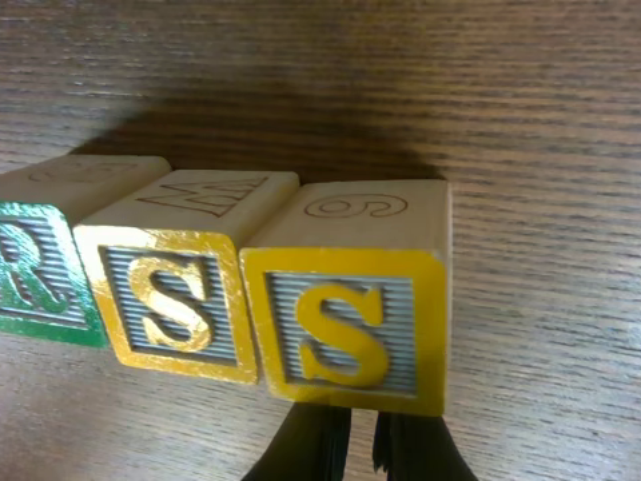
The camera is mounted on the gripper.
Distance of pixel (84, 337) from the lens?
85 mm
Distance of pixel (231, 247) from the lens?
66 mm
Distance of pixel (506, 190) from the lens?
80 mm
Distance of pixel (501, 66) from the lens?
72 mm
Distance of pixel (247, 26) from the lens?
81 mm
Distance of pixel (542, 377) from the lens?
95 mm
